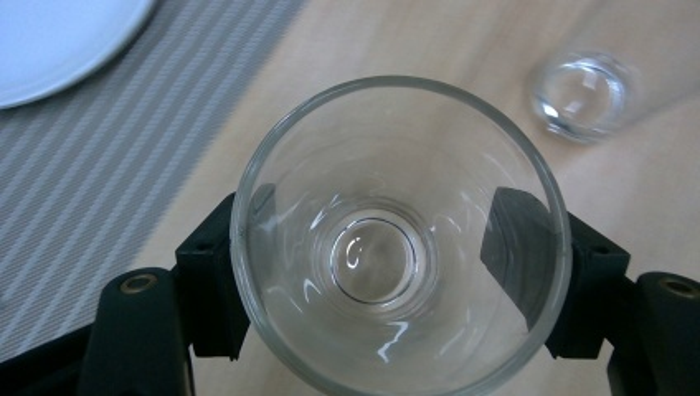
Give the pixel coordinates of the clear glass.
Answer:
[400,240]

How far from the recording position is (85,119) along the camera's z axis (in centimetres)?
22.2

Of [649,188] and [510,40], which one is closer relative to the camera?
[649,188]

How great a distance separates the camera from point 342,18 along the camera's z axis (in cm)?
22.8

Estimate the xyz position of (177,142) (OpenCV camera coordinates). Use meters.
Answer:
(-0.104, -0.033, 0.216)

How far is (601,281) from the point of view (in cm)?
7.3

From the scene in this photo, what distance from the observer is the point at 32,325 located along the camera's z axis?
0.651 ft

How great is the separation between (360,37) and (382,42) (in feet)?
0.046

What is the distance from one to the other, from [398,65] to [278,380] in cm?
19.3

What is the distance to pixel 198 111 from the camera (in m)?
0.220

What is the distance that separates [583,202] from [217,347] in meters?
0.204

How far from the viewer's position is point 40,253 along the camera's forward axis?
0.677ft

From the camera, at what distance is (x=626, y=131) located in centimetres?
20.7

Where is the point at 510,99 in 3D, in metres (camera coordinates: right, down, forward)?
(0.098, -0.059, 0.213)

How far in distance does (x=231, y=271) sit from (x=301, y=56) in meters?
0.179

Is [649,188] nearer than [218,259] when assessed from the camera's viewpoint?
No

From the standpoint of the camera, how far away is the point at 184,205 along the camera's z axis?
208 millimetres

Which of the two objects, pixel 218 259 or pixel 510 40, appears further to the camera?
pixel 510 40
